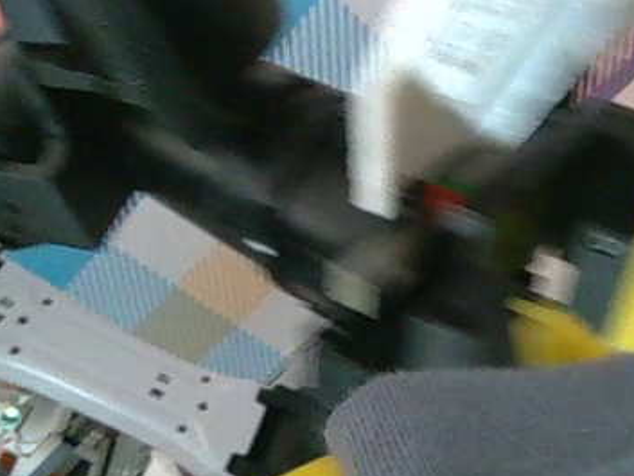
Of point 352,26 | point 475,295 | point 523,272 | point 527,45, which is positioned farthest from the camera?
point 352,26

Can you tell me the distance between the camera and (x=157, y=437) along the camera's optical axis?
0.435 m

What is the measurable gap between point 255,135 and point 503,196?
0.073 meters

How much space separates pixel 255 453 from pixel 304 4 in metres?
0.397

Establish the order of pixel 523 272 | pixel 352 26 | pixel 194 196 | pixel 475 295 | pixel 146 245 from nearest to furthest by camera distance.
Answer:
1. pixel 475 295
2. pixel 523 272
3. pixel 194 196
4. pixel 352 26
5. pixel 146 245

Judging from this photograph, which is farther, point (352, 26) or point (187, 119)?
point (352, 26)

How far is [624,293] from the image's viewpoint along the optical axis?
7.20 inches

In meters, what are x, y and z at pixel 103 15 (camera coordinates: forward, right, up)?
(0.159, -0.047, 0.050)

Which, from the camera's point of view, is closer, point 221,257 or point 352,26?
point 352,26

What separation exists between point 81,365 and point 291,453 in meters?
0.139

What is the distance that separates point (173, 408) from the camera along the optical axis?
1.438ft

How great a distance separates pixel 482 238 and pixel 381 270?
0.075ft

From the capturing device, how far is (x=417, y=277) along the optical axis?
15.7 centimetres

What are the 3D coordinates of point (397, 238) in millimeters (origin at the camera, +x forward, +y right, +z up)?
(161, 19, 0)

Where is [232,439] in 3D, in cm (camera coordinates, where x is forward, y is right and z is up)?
(44.1, -5.2, -12.4)

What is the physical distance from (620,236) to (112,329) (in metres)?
0.345

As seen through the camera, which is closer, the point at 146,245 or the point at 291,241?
the point at 291,241

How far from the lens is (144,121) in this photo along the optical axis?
211 millimetres

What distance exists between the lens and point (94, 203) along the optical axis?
0.225 meters

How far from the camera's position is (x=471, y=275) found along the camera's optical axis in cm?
15.5

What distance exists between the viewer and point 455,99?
0.134m

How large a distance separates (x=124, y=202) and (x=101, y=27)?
0.268 ft

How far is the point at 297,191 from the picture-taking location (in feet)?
0.594
